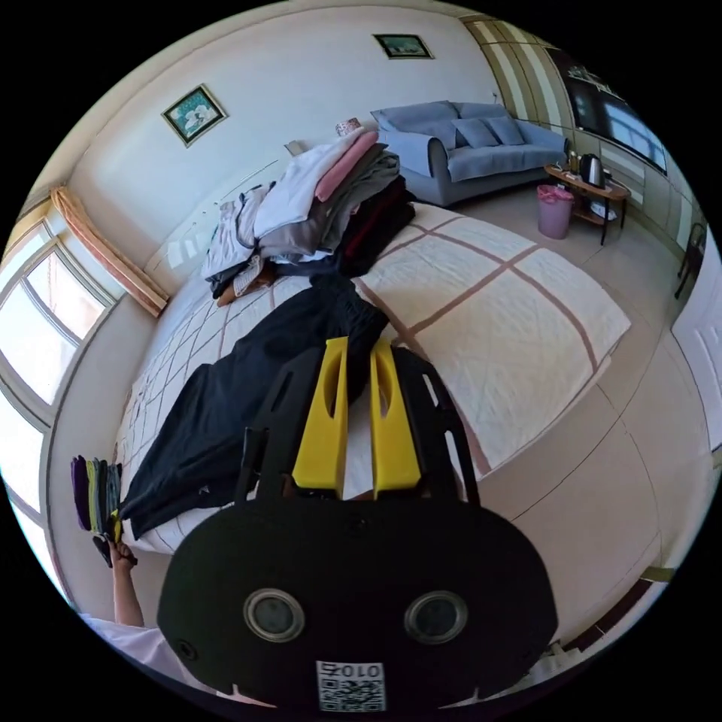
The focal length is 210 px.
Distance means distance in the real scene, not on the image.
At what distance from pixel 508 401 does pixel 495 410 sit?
2.3 centimetres

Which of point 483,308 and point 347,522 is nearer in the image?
point 347,522

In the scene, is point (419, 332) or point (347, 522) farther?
point (419, 332)

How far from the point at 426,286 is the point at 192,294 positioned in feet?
6.232

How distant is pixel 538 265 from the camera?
0.292 m

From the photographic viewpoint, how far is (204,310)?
0.951m

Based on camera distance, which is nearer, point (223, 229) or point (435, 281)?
point (435, 281)

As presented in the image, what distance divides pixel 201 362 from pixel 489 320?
843 millimetres

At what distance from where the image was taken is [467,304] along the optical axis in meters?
0.319

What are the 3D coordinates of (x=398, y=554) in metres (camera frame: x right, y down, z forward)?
(0.009, 0.046, 0.039)

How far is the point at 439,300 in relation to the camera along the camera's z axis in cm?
34.7

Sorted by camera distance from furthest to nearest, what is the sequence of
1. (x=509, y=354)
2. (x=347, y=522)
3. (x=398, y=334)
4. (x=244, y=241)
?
(x=244, y=241)
(x=398, y=334)
(x=509, y=354)
(x=347, y=522)

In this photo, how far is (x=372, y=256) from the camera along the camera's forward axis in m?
0.491

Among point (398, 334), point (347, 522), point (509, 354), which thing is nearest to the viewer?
point (347, 522)

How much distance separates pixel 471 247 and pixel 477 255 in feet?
0.117

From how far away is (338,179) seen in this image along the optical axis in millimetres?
350

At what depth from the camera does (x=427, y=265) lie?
0.411 metres

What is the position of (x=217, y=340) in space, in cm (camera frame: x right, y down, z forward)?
(-52.3, -9.9, 64.7)

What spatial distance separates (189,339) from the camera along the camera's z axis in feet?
2.691

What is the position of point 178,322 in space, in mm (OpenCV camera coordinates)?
(-1328, -328, 1145)

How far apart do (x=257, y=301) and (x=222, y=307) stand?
316 millimetres

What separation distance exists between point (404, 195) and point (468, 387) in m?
0.627

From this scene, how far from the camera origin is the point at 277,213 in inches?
16.51
